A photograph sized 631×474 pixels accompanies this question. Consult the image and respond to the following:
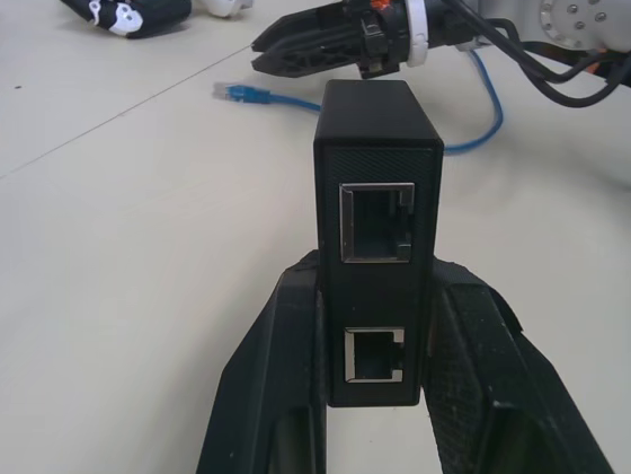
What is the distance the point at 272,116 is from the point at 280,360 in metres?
0.281

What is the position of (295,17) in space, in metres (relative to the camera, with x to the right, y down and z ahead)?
(-0.013, -0.149, 0.298)

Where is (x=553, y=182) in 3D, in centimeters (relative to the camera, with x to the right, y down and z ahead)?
(18.5, -4.2, 33.5)

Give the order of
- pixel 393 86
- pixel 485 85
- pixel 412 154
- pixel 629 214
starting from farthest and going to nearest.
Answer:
1. pixel 485 85
2. pixel 629 214
3. pixel 393 86
4. pixel 412 154

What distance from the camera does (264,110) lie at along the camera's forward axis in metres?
0.329

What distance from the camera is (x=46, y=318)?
7.29 inches

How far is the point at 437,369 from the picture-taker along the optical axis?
2.98 inches

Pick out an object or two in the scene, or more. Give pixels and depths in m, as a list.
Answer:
- black box (376, 242): 0.076 m

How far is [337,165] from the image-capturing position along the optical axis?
73 millimetres

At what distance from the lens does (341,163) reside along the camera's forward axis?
7.2 centimetres

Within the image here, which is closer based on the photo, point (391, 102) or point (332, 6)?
point (391, 102)

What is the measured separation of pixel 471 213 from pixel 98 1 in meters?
0.328

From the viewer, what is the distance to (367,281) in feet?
0.257

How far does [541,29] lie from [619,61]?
60 millimetres

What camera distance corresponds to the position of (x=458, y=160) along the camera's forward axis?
0.328 meters

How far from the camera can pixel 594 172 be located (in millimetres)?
360

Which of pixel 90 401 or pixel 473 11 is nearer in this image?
pixel 90 401
